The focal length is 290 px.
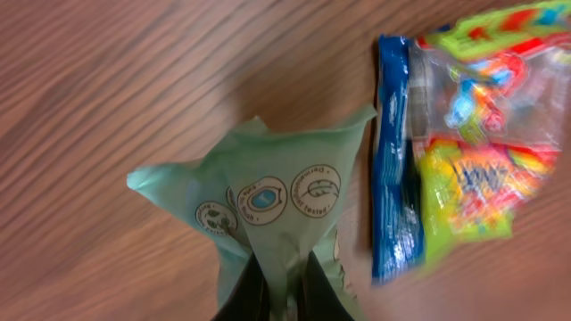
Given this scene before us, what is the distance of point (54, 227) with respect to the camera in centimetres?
23.3

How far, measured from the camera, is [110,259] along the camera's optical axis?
0.246 m

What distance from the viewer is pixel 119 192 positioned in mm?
227

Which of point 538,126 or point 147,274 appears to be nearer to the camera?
point 538,126

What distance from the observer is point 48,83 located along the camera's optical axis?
0.199m

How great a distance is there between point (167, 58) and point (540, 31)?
23.6 centimetres

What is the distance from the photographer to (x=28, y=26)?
187 mm

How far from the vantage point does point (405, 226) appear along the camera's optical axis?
8.75 inches

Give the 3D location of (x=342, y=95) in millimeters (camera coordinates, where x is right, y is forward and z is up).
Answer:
(44, 215, 47)

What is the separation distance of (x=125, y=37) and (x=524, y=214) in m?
0.355

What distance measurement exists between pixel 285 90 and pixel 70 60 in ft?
0.487

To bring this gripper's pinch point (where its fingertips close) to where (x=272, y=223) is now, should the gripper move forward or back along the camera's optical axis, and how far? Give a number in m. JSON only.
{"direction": "back", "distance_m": 0.019}

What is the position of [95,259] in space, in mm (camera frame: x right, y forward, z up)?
(-160, 245, -86)

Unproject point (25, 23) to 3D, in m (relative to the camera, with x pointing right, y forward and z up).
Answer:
(-0.167, 0.187, 0.088)

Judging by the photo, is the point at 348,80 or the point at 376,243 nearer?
the point at 348,80

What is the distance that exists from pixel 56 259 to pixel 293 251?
264mm

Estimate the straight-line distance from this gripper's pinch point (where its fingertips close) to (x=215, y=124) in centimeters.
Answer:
14.4

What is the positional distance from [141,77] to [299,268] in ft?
0.608

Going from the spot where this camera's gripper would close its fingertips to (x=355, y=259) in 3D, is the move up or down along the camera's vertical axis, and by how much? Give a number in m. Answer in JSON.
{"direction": "down", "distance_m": 0.056}

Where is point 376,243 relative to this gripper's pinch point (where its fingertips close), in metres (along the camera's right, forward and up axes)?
(0.075, 0.138, -0.034)

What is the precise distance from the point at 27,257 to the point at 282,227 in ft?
0.906

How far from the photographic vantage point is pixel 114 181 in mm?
224

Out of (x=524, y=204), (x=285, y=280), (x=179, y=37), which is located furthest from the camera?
(x=524, y=204)

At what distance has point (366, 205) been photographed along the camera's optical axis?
24.5 cm

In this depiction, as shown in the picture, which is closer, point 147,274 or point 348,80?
point 348,80

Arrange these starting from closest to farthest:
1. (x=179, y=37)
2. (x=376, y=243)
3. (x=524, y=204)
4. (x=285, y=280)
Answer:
(x=285, y=280), (x=179, y=37), (x=376, y=243), (x=524, y=204)

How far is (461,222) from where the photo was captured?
20.1cm
